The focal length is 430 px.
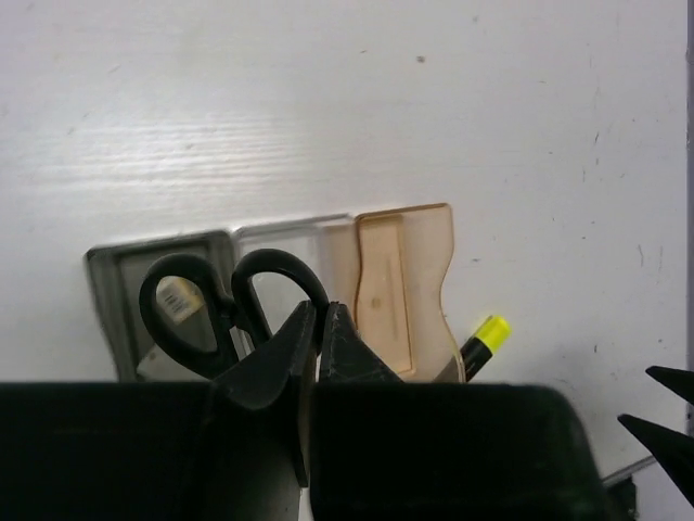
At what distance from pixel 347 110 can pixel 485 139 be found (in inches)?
5.66

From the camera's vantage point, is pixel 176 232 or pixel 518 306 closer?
pixel 176 232

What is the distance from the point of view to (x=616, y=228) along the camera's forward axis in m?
0.484

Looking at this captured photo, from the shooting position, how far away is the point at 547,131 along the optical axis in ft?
1.419

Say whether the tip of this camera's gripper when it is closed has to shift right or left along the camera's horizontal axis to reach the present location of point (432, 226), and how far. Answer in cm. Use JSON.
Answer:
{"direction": "right", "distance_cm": 9.1}

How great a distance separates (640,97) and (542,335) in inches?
11.74

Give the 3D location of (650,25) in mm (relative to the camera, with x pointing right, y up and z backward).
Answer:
(353, 271, -478)

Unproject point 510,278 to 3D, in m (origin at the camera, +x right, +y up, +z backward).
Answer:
(0.174, -0.014, -0.430)

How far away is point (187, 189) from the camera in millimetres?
307

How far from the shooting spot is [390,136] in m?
0.366

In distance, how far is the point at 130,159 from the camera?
0.291 metres

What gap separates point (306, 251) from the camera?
0.345 meters

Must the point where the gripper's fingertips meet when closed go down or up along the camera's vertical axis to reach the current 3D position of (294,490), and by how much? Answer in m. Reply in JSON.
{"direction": "down", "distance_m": 0.028}

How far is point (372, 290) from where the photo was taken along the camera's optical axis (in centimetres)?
37.1

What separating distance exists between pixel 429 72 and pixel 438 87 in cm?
1.5

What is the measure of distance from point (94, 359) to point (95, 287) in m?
0.051

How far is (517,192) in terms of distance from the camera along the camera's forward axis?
425 millimetres

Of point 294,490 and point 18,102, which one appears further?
point 18,102

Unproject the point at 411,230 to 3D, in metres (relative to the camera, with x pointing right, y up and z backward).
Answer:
(0.065, 0.030, -0.382)

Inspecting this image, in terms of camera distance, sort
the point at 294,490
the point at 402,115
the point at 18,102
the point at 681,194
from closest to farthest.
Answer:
the point at 294,490 → the point at 18,102 → the point at 402,115 → the point at 681,194

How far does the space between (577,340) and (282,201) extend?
36.8 centimetres

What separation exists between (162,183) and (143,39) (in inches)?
3.84

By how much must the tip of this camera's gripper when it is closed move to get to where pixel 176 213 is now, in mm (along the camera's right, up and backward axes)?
(-111, 54, -156)

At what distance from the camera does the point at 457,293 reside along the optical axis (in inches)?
16.01

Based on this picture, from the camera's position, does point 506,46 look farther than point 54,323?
Yes

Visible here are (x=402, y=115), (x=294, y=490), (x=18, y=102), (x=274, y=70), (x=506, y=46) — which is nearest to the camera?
(x=294, y=490)

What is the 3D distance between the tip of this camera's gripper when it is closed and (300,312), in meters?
0.017
